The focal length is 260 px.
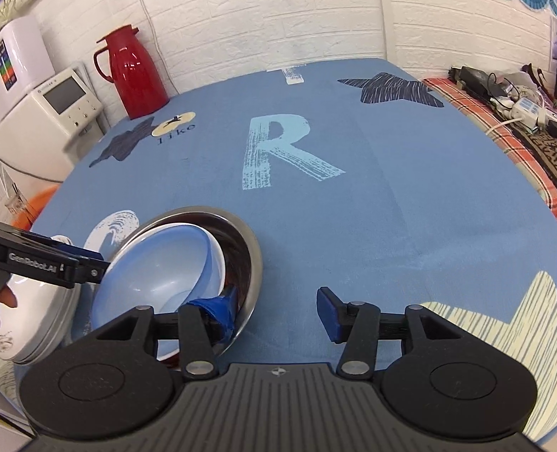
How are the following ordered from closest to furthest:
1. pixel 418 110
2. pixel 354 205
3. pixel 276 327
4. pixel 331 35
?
pixel 276 327, pixel 354 205, pixel 418 110, pixel 331 35

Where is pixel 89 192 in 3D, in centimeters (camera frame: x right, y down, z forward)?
(-35.9, -6.4, 40.7)

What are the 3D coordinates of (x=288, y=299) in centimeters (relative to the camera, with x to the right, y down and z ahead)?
(0.8, 5.5, 19.6)

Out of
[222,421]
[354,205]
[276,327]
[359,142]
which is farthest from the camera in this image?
[359,142]

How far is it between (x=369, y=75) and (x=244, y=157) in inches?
15.82

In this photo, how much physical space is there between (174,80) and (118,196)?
1.781ft

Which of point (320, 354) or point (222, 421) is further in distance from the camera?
point (320, 354)

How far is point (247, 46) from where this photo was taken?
643 millimetres

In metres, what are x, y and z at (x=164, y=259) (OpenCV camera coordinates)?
(-0.073, 0.022, 0.157)

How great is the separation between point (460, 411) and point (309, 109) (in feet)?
1.49

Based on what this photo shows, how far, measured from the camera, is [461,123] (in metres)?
0.32

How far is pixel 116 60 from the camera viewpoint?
1.777ft

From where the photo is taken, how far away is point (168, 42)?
0.61 meters

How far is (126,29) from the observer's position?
499 millimetres

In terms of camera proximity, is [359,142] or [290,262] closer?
[290,262]

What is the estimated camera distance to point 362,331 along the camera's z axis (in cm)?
7.5

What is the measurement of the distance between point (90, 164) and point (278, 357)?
61.6 cm

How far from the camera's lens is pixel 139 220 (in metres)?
0.30

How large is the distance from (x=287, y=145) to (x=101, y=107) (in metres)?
0.78

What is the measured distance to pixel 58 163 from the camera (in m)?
0.62

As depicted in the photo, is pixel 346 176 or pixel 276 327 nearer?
pixel 276 327

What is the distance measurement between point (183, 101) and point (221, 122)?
0.28m

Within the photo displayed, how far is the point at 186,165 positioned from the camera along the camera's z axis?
1.217 feet
